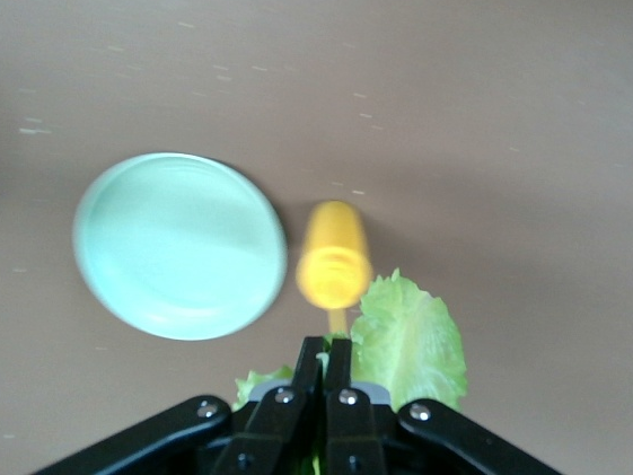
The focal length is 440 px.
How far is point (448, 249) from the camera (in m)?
0.467
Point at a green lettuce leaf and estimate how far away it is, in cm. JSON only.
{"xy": [406, 336], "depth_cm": 17.1}
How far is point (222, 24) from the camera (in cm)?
39.3
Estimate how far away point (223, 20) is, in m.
0.392
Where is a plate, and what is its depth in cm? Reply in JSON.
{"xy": [181, 249], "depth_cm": 44.8}
